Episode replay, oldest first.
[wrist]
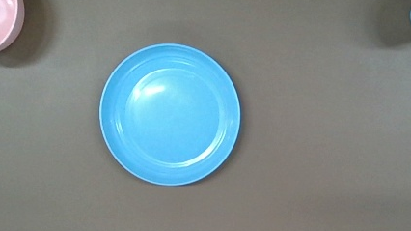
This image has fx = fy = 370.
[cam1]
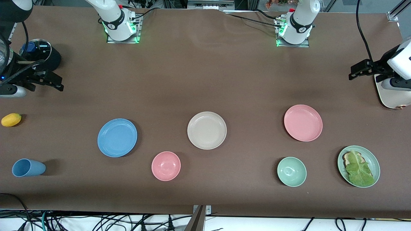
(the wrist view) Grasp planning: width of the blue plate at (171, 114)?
19.9 centimeters.

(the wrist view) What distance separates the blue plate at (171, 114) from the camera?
54.2 centimeters.

